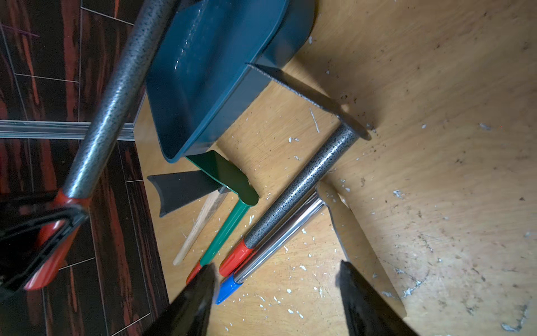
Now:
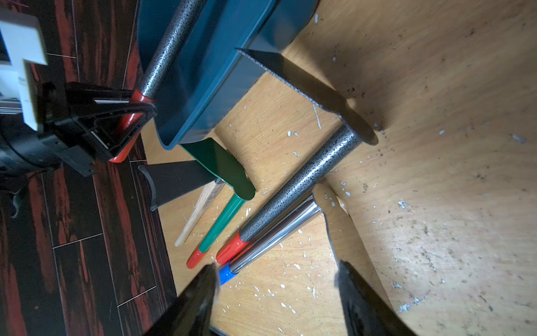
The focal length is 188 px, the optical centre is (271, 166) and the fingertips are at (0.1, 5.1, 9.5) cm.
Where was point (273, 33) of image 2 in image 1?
[275, 52]
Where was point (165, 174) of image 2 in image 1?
[171, 183]
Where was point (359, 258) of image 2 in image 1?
[362, 250]
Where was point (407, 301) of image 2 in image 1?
[410, 285]
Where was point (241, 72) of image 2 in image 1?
[246, 87]
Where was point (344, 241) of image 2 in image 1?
[347, 235]
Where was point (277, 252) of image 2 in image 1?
[282, 256]
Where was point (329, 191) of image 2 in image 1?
[330, 189]
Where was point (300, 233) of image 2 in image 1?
[304, 234]
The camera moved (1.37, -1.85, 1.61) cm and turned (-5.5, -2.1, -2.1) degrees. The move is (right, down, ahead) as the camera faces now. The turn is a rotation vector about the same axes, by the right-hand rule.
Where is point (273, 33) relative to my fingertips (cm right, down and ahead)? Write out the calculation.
In image 1: (275, 52)
Lens distortion: small
With the camera's turn undone = (275, 52) rotated by (5.5, 2.1, 2.1) degrees = (287, 26)
Disparity in x = 287 − 273 = 14 px
Pixels from centre = 287 − 271 = 16 px
Depth = (focal length × move right − pixels from centre × move ahead) / disparity = (188 × 1.37 − 16 × 1.61) / 14 = (257.56 − 25.76) / 14 = 231.8 / 14 = 16.6 cm
Right of the camera ≈ 0.2 cm
Down from the camera ≈ -11.0 cm
Offset = (right, down, depth) − fingertips = (0.2, -11.0, 16.6) − (0.1, 5.1, 9.5) = (0.1, -16.1, 7.1) cm
If I closed now, would that point be between the fingertips? no
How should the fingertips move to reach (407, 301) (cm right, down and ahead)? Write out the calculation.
In image 1: (410, 285)
Lens distortion: small
With the camera's turn undone = (410, 285) rotated by (5.5, 2.1, 2.1) degrees = (409, 269)
Disparity in y = 269 − 301 = -32 px
Pixels from centre = 269 − 166 = 103 px
Depth = (focal length × move down − pixels from centre × move ahead) / disparity = (188 × (-1.85) − 103 × 1.61) / (-32) = (-347.8 − 165.83) / (-32) = -513.63 / (-32) = 16.1 cm
Right of the camera ≈ 11.7 cm
Down from the camera ≈ 10.8 cm
Offset = (right, down, depth) − fingertips = (11.7, 10.8, 16.1) − (0.1, 5.1, 9.5) = (11.6, 5.7, 6.6) cm
If I closed now, would that point be between the fingertips? no
